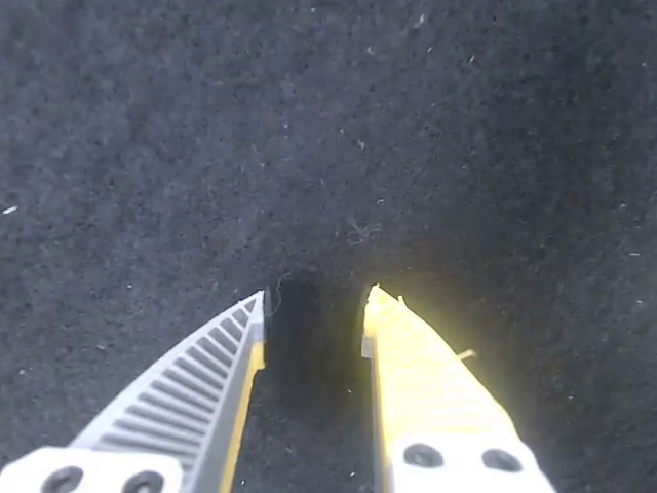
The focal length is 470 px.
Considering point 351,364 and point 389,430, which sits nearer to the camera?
point 389,430

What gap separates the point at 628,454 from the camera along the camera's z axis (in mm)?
150

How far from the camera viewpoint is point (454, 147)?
0.378 ft

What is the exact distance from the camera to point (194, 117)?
10.7 centimetres

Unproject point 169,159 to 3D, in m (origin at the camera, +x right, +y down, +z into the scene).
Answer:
(-0.034, -0.019, 0.109)

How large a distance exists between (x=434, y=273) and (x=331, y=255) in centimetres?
2.9

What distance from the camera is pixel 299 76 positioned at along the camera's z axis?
10.7 cm

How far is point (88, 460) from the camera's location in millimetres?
69

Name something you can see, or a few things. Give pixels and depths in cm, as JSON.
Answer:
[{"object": "black cloth", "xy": [309, 123], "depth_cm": 11.0}]

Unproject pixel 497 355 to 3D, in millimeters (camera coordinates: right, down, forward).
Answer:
(51, 33, 134)

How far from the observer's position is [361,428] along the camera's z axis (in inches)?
5.30

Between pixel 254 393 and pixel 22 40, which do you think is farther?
pixel 254 393

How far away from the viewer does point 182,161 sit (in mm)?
109

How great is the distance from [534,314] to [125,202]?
0.112m

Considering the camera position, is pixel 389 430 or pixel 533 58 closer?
pixel 389 430

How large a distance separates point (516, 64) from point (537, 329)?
7.2 cm

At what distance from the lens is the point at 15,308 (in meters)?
0.115

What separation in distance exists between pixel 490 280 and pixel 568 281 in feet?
0.074
